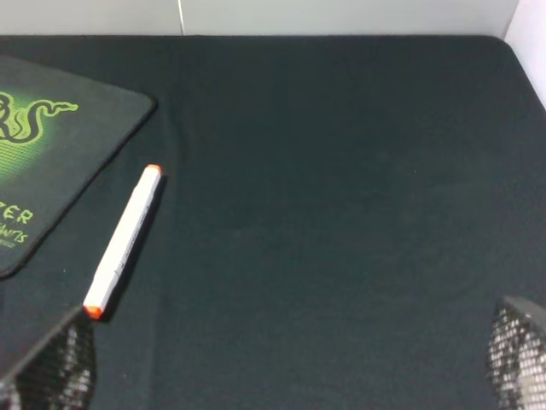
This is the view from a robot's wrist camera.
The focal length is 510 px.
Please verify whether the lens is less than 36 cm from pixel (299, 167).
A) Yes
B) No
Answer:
B) No
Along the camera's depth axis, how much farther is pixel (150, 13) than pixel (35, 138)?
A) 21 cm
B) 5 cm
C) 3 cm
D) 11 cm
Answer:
D) 11 cm
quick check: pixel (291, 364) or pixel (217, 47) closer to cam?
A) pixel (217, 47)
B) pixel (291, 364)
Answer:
B) pixel (291, 364)
